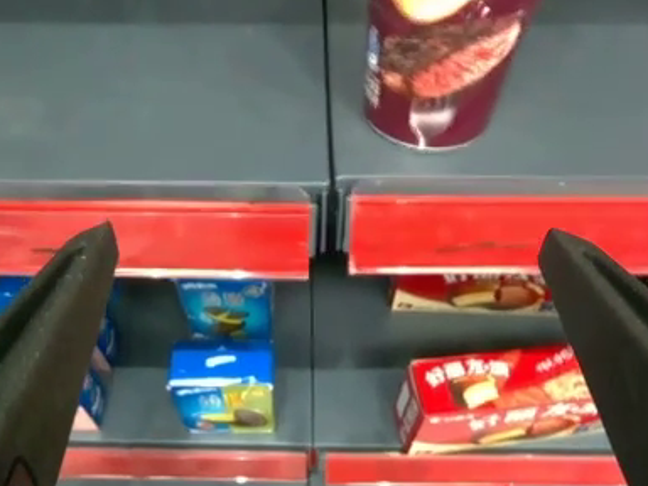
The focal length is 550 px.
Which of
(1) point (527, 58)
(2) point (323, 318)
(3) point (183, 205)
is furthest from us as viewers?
(2) point (323, 318)

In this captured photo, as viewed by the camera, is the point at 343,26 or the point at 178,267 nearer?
the point at 178,267

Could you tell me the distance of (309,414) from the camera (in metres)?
0.570

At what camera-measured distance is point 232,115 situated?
0.297 metres

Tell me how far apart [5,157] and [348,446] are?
1.356 feet

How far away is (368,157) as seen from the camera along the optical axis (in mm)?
274

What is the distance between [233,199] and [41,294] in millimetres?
174

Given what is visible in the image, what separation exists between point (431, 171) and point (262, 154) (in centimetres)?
8.3

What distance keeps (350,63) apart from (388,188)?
0.319 ft

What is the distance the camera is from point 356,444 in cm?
55.2

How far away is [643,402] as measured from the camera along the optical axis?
92 mm

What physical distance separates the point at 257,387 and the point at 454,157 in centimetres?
29.2

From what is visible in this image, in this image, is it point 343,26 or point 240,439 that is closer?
point 343,26

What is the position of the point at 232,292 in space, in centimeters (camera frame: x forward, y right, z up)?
(54.4, -9.1, -5.0)

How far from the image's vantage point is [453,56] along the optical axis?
0.239 metres

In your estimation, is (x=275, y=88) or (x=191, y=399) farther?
(x=191, y=399)

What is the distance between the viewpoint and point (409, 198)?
0.853 feet

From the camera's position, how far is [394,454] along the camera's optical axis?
550mm

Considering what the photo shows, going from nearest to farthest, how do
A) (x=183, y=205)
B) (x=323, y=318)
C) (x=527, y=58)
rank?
(x=183, y=205) < (x=527, y=58) < (x=323, y=318)

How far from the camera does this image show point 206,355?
484 mm

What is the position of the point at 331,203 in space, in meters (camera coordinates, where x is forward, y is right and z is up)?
(0.272, 0.004, 0.019)

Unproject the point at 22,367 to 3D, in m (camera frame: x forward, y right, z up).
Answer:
(0.081, -0.046, -0.019)

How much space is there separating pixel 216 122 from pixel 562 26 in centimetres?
21.7
